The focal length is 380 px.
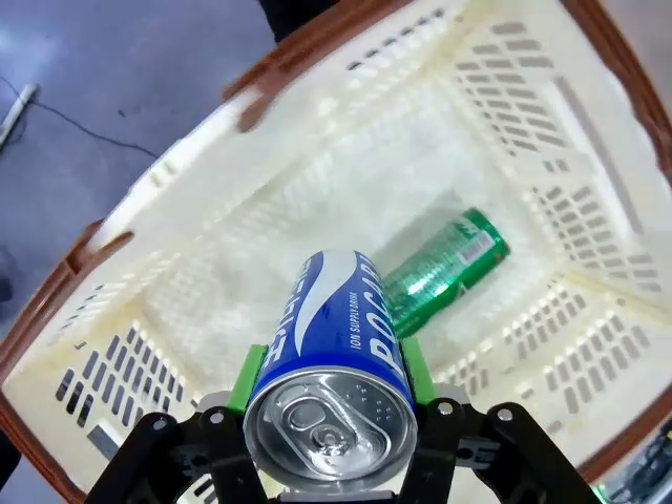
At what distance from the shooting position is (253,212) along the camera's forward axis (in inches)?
12.81

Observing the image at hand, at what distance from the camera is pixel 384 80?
241 millimetres

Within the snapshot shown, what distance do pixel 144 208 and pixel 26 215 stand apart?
1619 millimetres

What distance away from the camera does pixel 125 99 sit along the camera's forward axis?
1.128 metres

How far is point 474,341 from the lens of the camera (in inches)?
13.33

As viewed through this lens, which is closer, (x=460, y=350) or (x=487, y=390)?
(x=487, y=390)

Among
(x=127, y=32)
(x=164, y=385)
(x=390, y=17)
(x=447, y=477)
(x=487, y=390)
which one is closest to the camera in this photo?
(x=447, y=477)

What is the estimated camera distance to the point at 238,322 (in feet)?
1.131

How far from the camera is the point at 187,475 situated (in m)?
0.096

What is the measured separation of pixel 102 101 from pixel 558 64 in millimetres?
1451

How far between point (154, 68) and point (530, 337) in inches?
53.12

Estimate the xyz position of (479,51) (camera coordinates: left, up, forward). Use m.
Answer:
(-0.094, 0.134, 0.209)

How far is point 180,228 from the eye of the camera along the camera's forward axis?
0.224 meters

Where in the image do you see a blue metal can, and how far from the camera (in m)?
[326,314], 0.129 m

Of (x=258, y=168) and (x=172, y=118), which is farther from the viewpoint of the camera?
(x=172, y=118)

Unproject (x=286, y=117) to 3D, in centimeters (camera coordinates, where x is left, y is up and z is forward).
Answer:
(2.2, 6.4, 16.3)

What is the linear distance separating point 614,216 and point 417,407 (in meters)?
0.187

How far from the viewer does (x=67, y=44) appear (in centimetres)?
107.4
